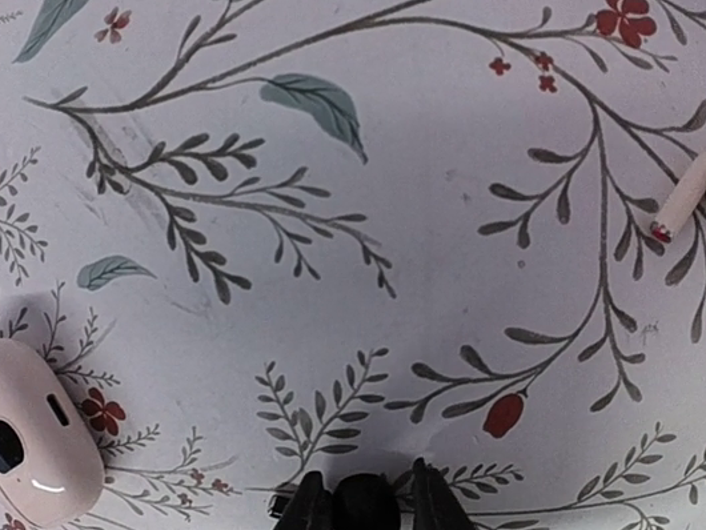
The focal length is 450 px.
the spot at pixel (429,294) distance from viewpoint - 92mm.
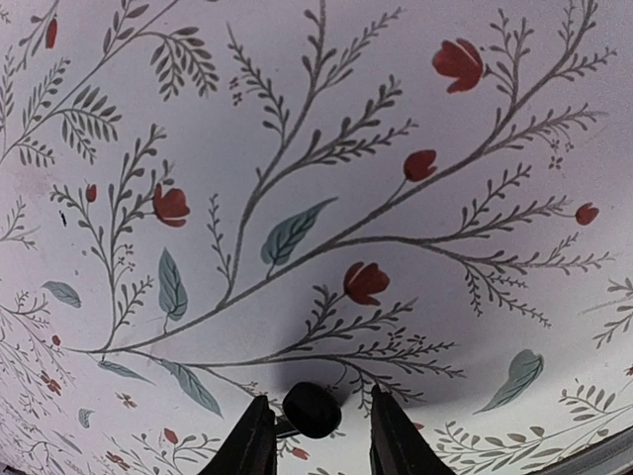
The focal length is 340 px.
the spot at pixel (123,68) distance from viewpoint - 76mm.
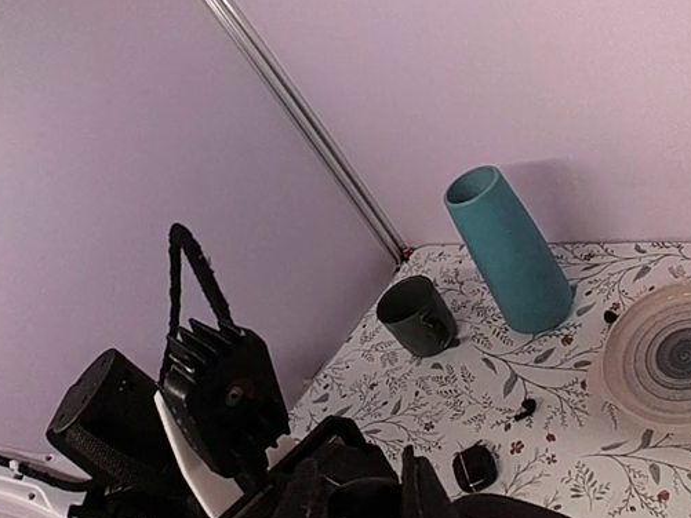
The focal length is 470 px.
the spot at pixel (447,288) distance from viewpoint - 754mm.
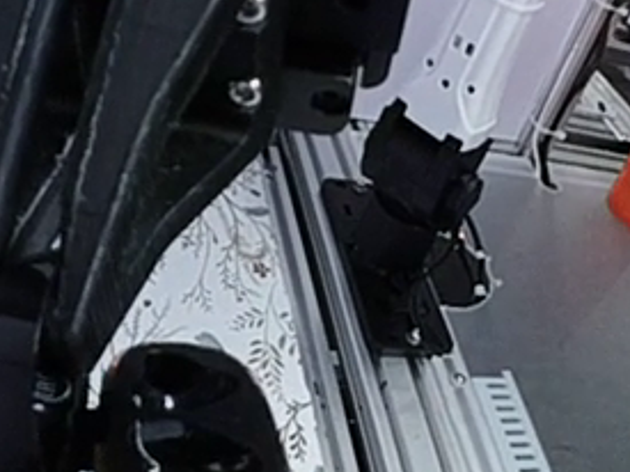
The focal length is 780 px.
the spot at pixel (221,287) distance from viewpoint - 572mm.
